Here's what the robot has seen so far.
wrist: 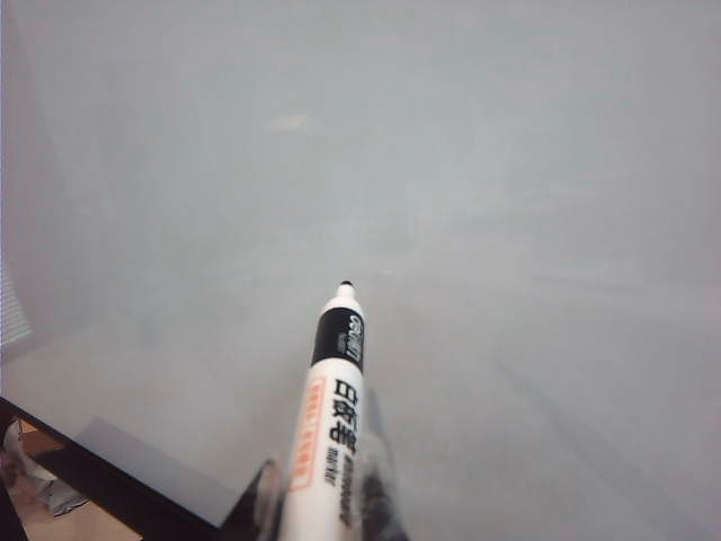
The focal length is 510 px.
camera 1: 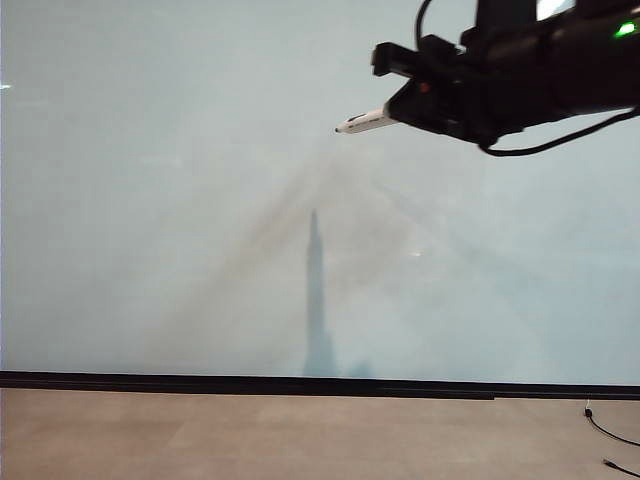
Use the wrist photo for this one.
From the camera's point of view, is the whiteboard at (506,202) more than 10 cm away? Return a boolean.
true
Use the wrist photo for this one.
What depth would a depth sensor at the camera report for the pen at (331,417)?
11.1 cm
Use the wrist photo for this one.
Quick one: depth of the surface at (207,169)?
28.7 cm
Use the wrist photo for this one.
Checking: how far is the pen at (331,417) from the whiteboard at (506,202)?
11.9 cm
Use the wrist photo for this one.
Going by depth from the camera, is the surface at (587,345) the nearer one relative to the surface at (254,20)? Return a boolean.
true
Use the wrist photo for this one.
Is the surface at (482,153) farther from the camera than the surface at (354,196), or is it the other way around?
the surface at (354,196)
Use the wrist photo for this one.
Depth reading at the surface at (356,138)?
22.4 cm
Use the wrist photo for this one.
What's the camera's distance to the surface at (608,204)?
17.7 cm
